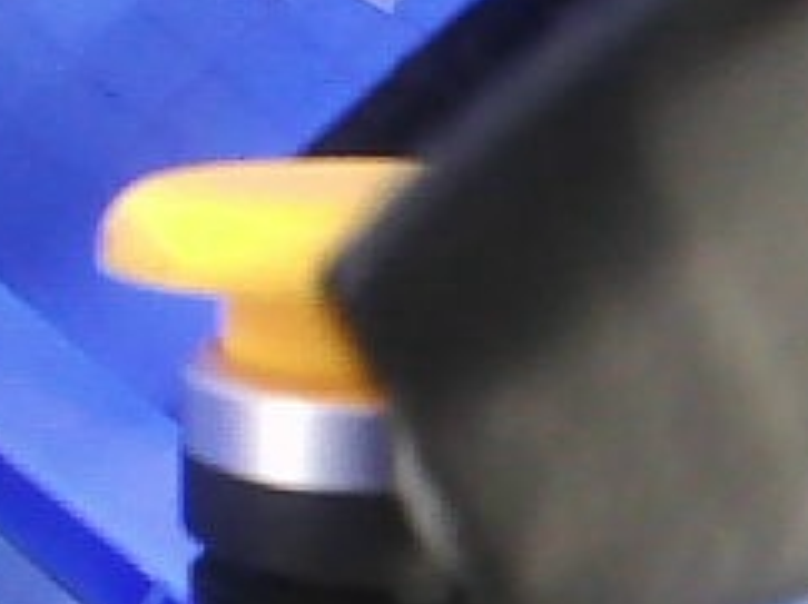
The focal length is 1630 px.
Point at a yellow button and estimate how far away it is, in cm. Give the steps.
Pixel: (238, 231)
Opposite edges: (228, 367), (265, 160)
Size in pixels = √((265 - 228)² + (367 - 160)²) = 210 px
Actual size ≈ 1.4 cm
Distance = focal length · actual size / size in pixels = 1630 · 1.4 / 210 = 10.9 cm
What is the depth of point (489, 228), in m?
0.082
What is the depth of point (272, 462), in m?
0.101
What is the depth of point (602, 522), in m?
0.088
